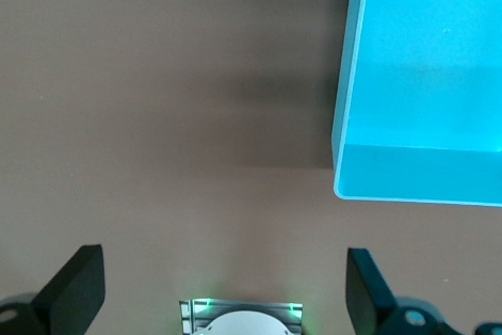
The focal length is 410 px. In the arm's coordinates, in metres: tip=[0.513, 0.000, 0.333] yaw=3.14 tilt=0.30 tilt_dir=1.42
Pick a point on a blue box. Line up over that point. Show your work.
Blue box: at (465, 98)
Where the gripper would land: (256, 42)
Offset right in the image ≈ 0.247 m
Offset up in the image ≈ -0.068 m
Image right, in the arm's axes = (cos(yaw), sin(yaw)) = (cos(3.14), sin(3.14)) = (-1.000, 0.002)
Image up, in the arm's axes = (-sin(yaw), cos(yaw)) = (-0.002, -1.000)
Move = offset right · image right + offset up · image up = 0.247 · (-1.000, 0.002) + (-0.068) · (-0.002, -1.000) = (-0.247, 0.068) m
Goal = tip + move = (0.513, 0.000) + (-0.247, 0.068) = (0.266, 0.068) m
Distance to move = √((-0.247)² + 0.068²) = 0.256 m
Lined up to begin with (within 0.02 m)? 0.256 ≥ 0.02, so no
